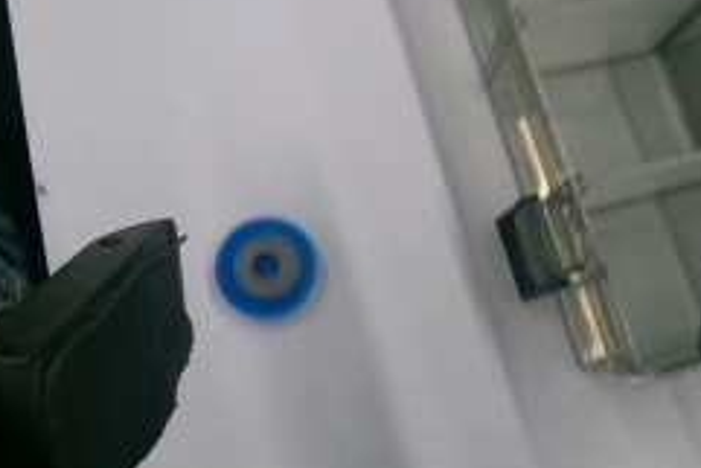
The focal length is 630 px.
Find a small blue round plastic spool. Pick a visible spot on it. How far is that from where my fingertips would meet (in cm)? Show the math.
Where the fingertips would meet: pixel (435, 257), depth ≈ 11.2 cm
Small blue round plastic spool: pixel (269, 257), depth ≈ 18.0 cm
Forward = object depth − fingertip depth = 18.0 − 11.2 = 6.8 cm
Right of the fingertips ≈ -4.2 cm
Down from the fingertips ≈ 0.5 cm
Total distance = √(forward² + right² + down²) = √(6.8² + (-4.2)² + 0.5²) = 8.0 cm
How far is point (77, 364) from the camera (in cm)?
6.4
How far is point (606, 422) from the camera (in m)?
0.183
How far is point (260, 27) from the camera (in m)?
0.206
